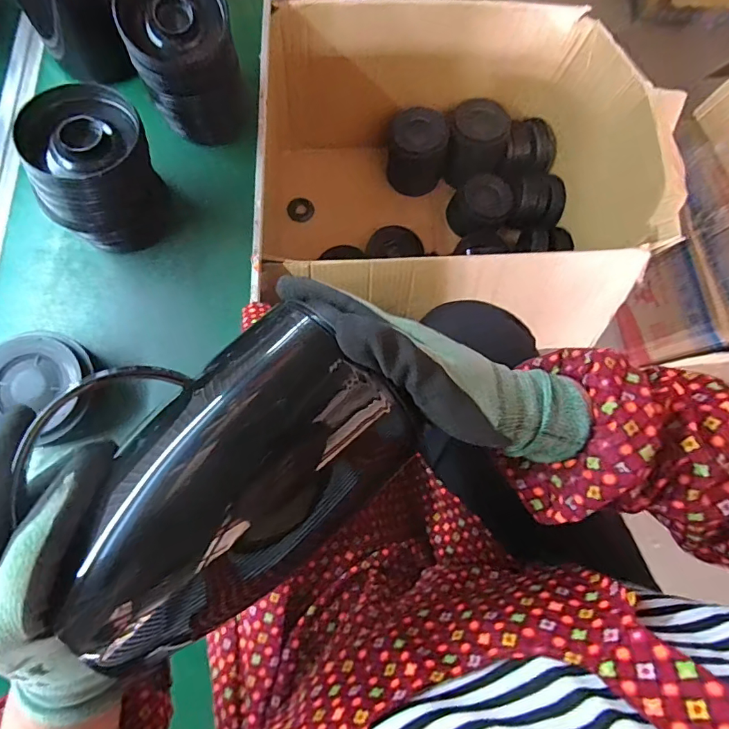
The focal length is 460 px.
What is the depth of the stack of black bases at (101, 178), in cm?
53.7
